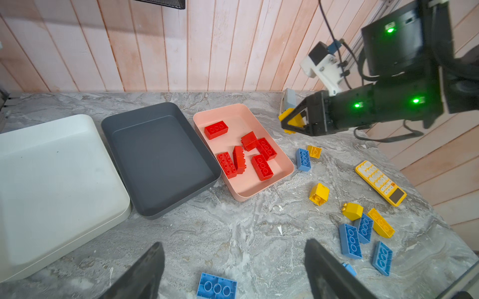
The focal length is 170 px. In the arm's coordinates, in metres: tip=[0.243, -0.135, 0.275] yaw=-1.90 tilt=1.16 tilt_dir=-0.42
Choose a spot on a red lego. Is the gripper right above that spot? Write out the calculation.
Red lego: pixel (258, 161)
Going straight down, the gripper lands at: (203, 285)
Offset right in the picture ≈ 0.117 m
Offset up in the picture ≈ 0.250 m
Picture right, in the arm's axes = (cos(yaw), sin(yaw)) = (cos(-1.90), sin(-1.90)) = (-0.323, -0.946)
Picture up, in the arm's axes = (-sin(yaw), cos(yaw)) = (0.946, -0.323)
Move = offset right · picture right + offset up · picture up = 0.117 · (-0.323, -0.946) + 0.250 · (0.946, -0.323) = (0.199, -0.191) m
New position = tip + move = (0.243, -0.135) + (0.199, -0.191) = (0.442, -0.326) m
Distance to move = √(0.199² + (-0.191)²) = 0.276 m
Lined up (within 0.02 m)? 0.276 ≥ 0.02, so no
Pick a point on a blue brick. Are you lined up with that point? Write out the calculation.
Blue brick: pixel (348, 232)
Going straight down, the gripper lands at: (203, 285)
Offset right in the picture ≈ 0.326 m
Offset up in the picture ≈ 0.095 m
Picture right, in the arm's axes = (cos(yaw), sin(yaw)) = (cos(-1.90), sin(-1.90)) = (-0.323, -0.946)
Picture up, in the arm's axes = (-sin(yaw), cos(yaw)) = (0.946, -0.323)
Move = offset right · picture right + offset up · picture up = 0.326 · (-0.323, -0.946) + 0.095 · (0.946, -0.323) = (-0.015, -0.339) m
New position = tip + move = (0.243, -0.135) + (-0.015, -0.339) = (0.228, -0.474) m
Distance to move = √((-0.015)² + (-0.339)²) = 0.339 m
Lined up (within 0.02 m)? 0.339 ≥ 0.02, so no
